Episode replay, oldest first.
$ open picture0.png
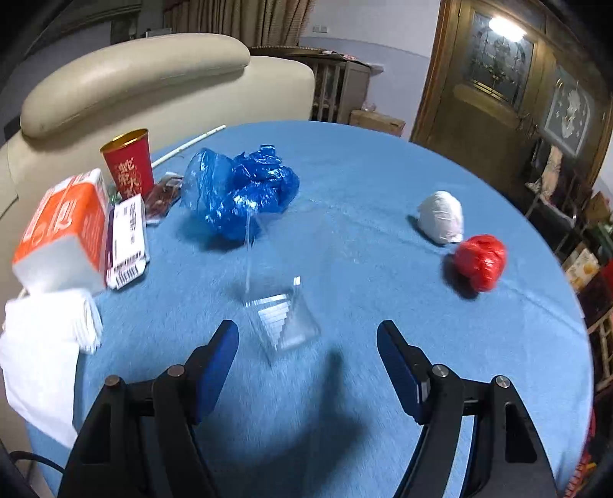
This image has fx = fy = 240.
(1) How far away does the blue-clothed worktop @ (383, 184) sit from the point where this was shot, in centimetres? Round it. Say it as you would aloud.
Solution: thirty-one centimetres
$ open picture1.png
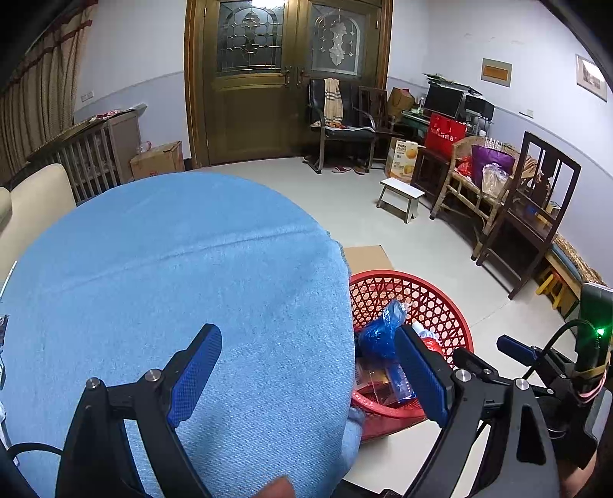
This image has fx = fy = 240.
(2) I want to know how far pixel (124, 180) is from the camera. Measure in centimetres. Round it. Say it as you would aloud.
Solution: one hundred forty-nine centimetres
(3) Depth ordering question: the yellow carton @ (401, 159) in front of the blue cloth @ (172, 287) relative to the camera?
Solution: no
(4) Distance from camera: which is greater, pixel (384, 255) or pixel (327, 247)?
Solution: pixel (384, 255)
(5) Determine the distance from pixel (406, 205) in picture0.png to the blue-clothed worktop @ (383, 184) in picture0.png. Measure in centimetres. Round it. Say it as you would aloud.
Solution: five centimetres
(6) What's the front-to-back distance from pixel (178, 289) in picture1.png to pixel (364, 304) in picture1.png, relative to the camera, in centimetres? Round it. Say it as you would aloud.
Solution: thirteen centimetres
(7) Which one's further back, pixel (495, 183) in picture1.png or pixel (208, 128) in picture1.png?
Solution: pixel (208, 128) in picture1.png
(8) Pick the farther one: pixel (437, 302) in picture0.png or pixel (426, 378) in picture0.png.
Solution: pixel (437, 302) in picture0.png
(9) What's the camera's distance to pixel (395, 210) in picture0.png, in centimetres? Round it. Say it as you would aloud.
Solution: twenty-six centimetres
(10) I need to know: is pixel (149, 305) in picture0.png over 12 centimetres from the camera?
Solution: yes
